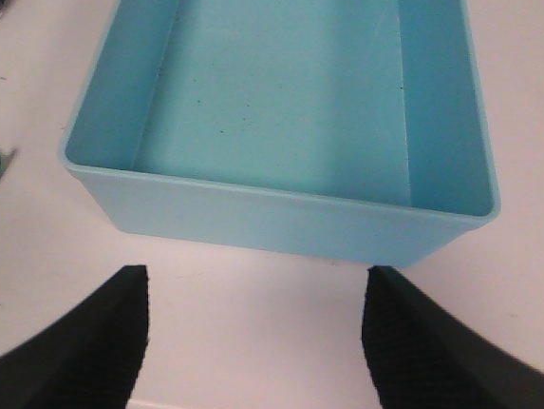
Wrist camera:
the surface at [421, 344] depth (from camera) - 0.085 meters
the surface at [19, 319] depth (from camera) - 0.300 meters
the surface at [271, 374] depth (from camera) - 0.299 meters
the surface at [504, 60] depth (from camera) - 0.448 meters
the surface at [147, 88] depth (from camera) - 0.372 meters
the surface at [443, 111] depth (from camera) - 0.322 meters
